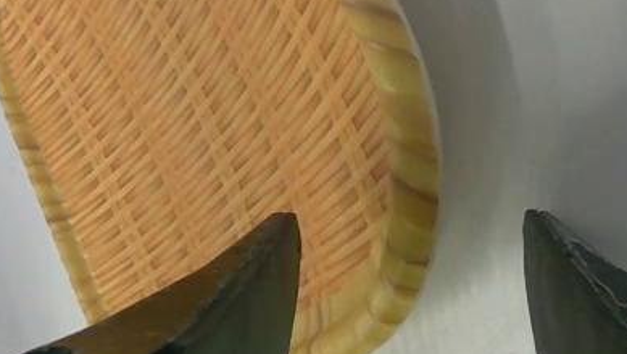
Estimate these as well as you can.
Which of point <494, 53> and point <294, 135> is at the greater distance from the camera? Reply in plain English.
My answer is point <294, 135>.

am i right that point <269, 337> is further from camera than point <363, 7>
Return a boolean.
false

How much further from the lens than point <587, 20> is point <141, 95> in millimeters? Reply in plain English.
I'd say 123 mm.

